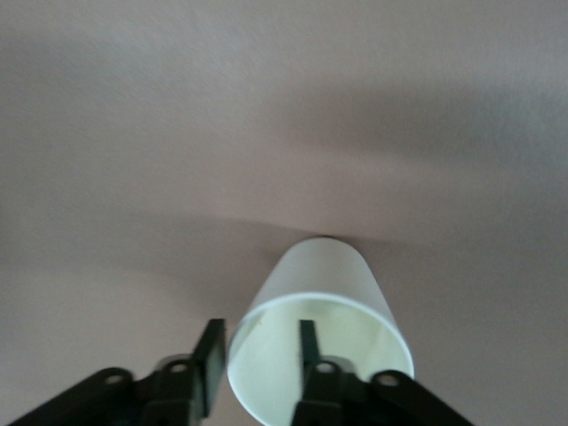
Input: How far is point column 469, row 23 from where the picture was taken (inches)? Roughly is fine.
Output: Approximately 7 in.
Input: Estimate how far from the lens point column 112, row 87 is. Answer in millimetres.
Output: Close to 198 mm.
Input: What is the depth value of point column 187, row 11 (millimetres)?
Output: 181 mm.
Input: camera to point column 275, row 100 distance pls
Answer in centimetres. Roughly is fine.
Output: It's about 19 cm away.
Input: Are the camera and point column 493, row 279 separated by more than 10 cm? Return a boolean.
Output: True
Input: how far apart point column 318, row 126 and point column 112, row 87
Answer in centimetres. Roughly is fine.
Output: My estimate is 12 cm.
